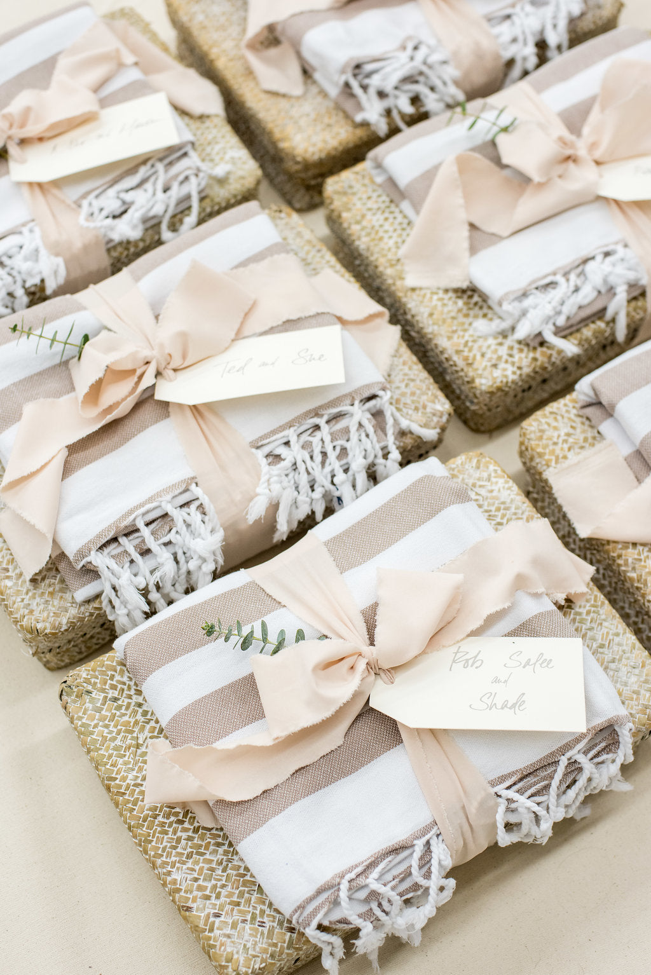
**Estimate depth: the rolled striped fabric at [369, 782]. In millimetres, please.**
754

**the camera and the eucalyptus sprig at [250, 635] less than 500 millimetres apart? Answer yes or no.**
no

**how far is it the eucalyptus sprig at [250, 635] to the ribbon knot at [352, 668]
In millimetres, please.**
57

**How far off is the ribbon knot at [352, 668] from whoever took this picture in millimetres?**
764

